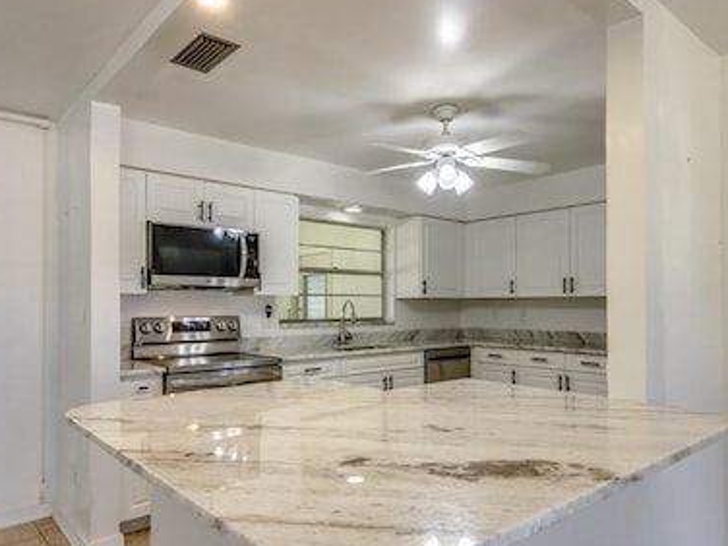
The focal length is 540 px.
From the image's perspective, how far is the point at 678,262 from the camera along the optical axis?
215 cm

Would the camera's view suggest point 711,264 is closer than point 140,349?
Yes

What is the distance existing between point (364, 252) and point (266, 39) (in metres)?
3.06

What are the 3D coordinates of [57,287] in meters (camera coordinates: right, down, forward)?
(-1.81, 0.09, 3.13)

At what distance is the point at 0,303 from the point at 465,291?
385cm

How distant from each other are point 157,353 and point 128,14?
2.15m

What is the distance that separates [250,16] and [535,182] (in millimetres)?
3349

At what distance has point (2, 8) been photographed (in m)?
2.00

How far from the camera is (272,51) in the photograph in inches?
93.9

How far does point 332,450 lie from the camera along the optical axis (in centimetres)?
119

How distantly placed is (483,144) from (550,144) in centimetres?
117

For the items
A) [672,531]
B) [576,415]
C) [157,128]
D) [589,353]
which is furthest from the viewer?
[589,353]

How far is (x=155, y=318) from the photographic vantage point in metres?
3.62

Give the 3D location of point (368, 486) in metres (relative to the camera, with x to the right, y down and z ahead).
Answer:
(0.01, 0.38, 0.94)

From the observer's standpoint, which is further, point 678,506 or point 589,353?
point 589,353

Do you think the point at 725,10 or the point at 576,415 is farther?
the point at 725,10

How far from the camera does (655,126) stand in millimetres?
2014

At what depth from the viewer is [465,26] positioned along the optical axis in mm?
2192

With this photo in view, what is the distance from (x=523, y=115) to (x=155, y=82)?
201 cm

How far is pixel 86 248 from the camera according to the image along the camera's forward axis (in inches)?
106

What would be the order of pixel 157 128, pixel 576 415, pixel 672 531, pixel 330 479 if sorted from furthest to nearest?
pixel 157 128, pixel 672 531, pixel 576 415, pixel 330 479

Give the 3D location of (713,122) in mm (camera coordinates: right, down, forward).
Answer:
(1517, -647, 2452)

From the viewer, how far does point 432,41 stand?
2.31 m
